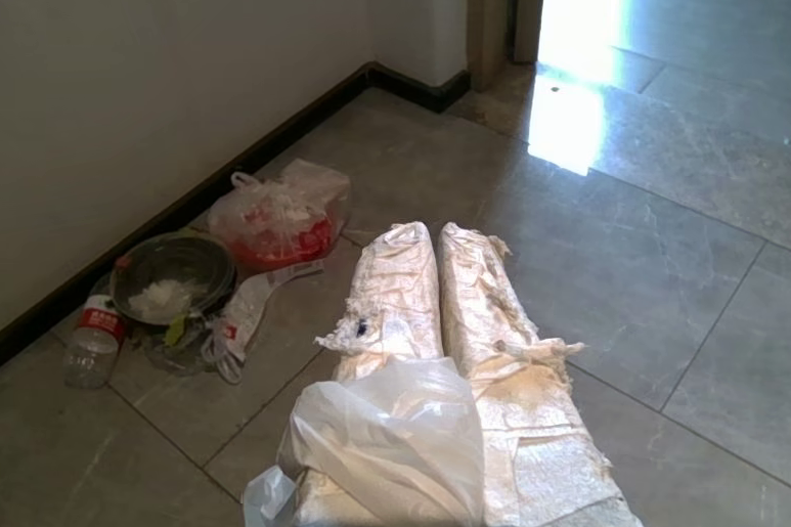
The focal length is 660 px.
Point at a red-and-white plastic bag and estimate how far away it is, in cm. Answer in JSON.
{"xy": [279, 217], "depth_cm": 99.7}
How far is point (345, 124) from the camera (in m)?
1.30
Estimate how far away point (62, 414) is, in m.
0.91
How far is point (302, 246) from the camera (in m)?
1.00
